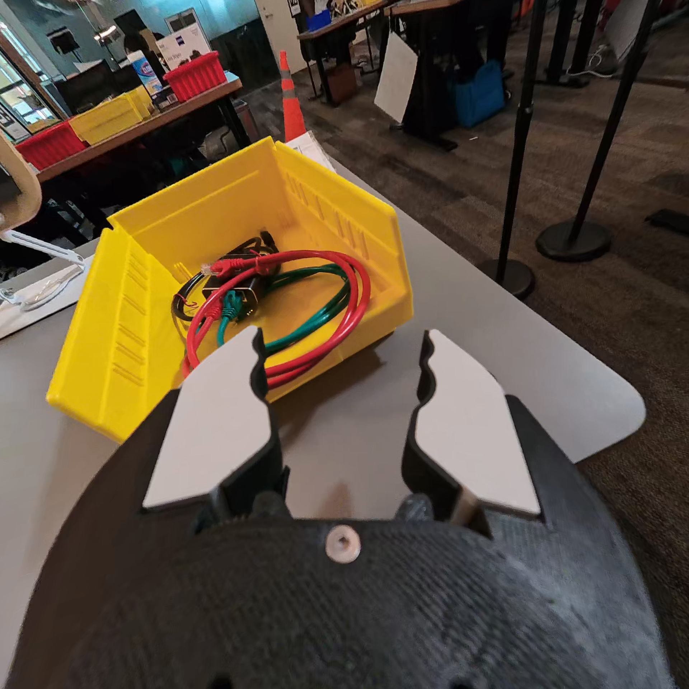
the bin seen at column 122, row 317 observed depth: 24.0cm
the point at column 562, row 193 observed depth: 140.7cm
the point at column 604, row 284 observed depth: 104.2cm
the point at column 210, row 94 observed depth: 132.2cm
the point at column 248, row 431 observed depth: 7.6cm
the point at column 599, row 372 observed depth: 17.9cm
